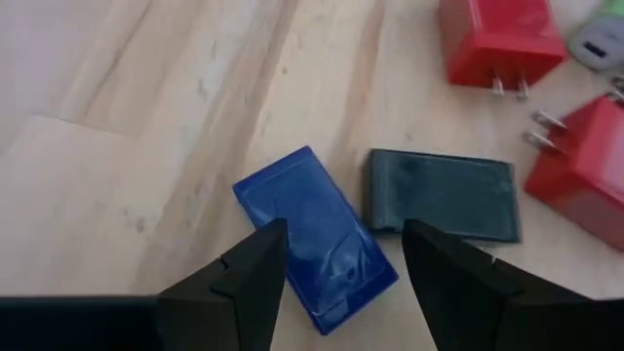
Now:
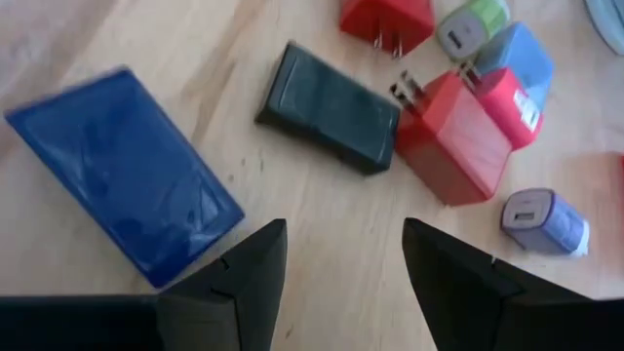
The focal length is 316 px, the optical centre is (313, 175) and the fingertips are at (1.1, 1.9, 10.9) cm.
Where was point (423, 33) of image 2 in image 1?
[551, 63]
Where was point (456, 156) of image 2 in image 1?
[623, 201]
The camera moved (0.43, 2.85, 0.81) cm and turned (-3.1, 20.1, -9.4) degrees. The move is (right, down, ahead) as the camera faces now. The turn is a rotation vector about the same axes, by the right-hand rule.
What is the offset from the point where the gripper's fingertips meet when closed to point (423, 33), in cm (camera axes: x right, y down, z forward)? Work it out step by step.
Same point in image 1: (551, 63)
Lens distortion: small
With the camera's turn undone = (551, 63) rotated by (3.1, -20.1, 9.4) degrees = (424, 91)
Shift in y = 91 - 33 = 58 px
Pixels from centre = 91 - 175 = -84 px
Depth = (focal length × move down - pixels from centre × move ahead) / shift = (316 × 2.85 - (-84) × 0.81) / 58 = (900.6 - (-68.04)) / 58 = 968.64 / 58 = 16.7 cm
Right of the camera = (x - centre x) × depth / focal length = (423 - 313) × 16.7 / 316 = 5.8 cm
Down from the camera = (y - centre y) × depth / focal length = (33 - 175) × 16.7 / 316 = -7.5 cm
Offset = (right, down, depth) - fingertips = (5.8, -7.5, 16.7) - (1.1, 1.9, 10.9) = (4.7, -9.4, 5.8) cm
Between the fingers? no
